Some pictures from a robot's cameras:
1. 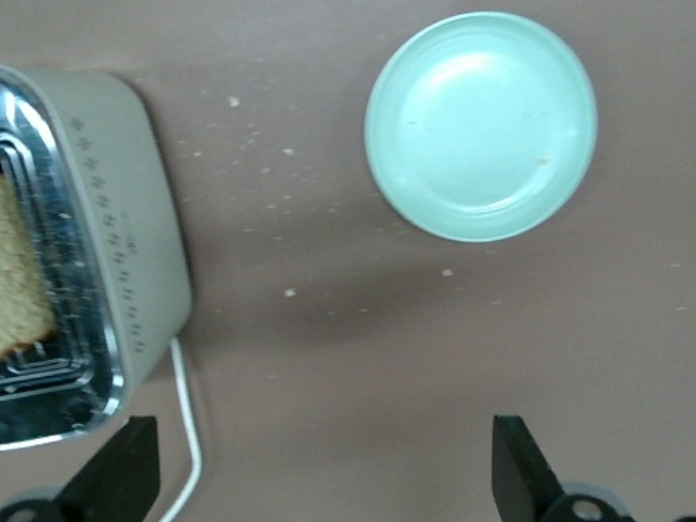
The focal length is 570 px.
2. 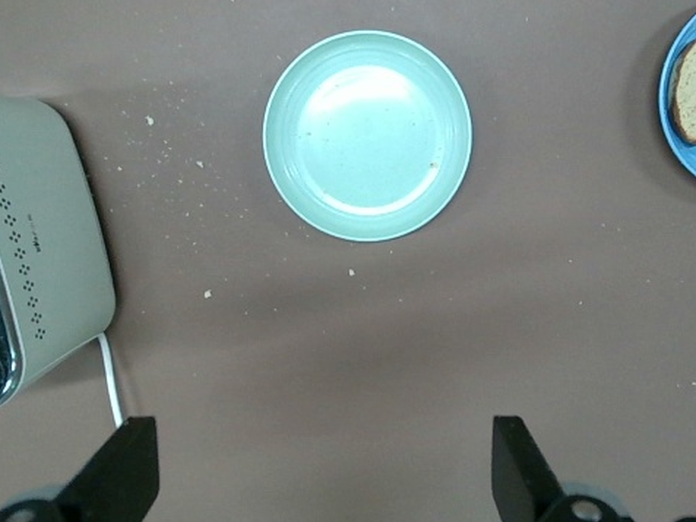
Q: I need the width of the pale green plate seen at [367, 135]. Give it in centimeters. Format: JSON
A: {"answer_cm": 19.8}
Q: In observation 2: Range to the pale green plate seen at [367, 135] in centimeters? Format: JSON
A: {"answer_cm": 55.4}
